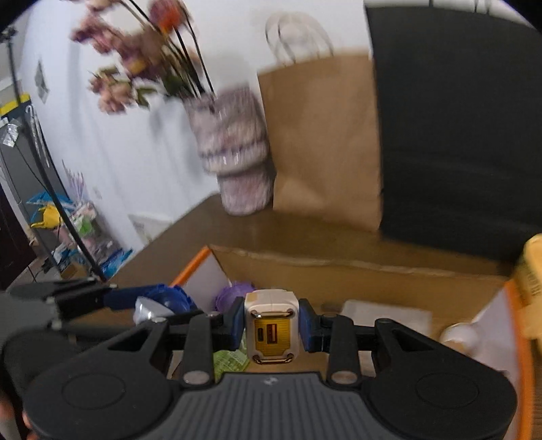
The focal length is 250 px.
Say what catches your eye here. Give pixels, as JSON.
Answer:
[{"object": "white box", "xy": [386, 312]}]

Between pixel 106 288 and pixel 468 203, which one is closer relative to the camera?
pixel 106 288

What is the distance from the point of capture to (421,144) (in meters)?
0.241

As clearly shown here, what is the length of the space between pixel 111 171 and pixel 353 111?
43.62 inches

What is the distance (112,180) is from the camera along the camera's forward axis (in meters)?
1.024

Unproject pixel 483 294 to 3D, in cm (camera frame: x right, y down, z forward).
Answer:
(19.6, 4.7, 17.0)

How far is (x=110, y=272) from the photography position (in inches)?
52.68

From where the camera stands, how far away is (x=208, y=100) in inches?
13.63

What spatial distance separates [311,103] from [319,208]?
0.171 m

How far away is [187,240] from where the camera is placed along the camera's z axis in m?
0.463

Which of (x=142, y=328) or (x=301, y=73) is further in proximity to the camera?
(x=301, y=73)

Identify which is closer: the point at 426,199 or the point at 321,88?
the point at 426,199

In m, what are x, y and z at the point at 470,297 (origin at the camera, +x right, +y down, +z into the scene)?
(0.185, 0.049, 0.178)

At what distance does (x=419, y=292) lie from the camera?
20.3 centimetres

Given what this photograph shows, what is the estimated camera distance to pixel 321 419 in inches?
1.65

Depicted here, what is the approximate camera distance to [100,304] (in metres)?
0.164

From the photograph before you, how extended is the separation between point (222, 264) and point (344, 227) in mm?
198

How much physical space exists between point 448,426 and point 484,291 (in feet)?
0.688
